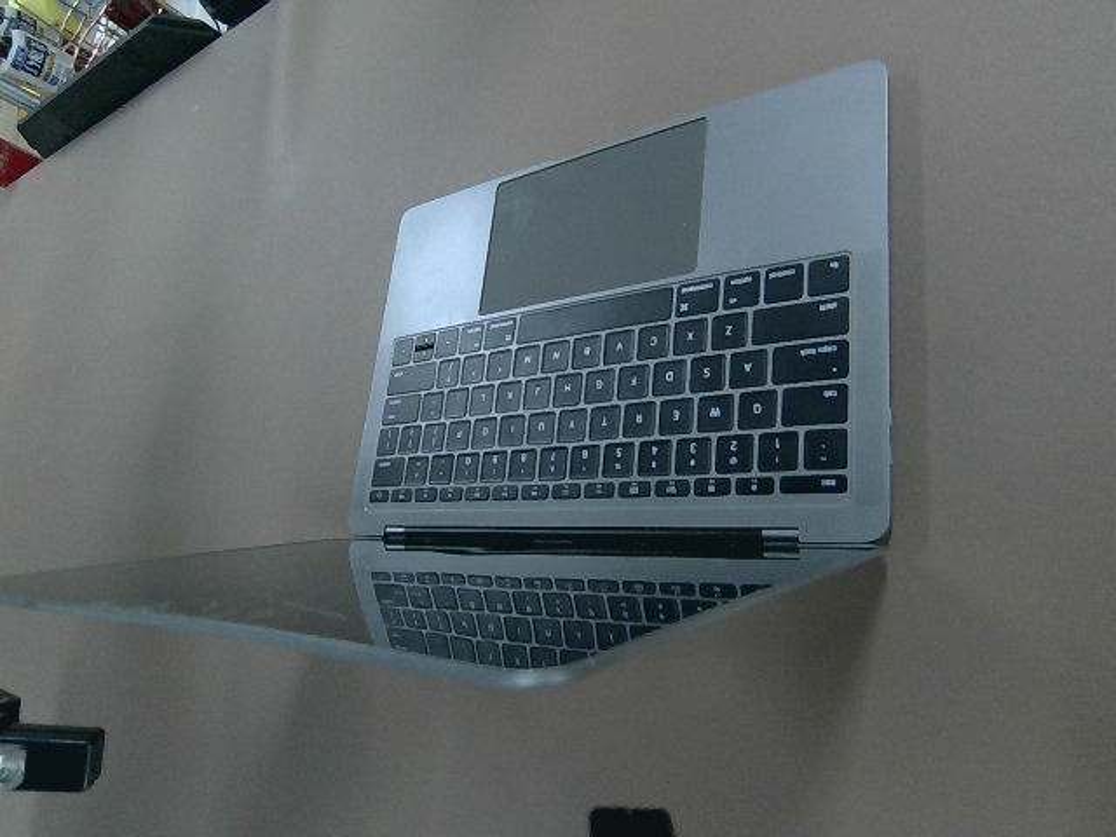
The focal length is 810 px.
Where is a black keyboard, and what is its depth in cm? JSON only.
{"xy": [700, 387], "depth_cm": 35.7}
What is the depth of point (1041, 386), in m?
0.285
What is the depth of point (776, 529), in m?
0.319
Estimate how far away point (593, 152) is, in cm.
43.9
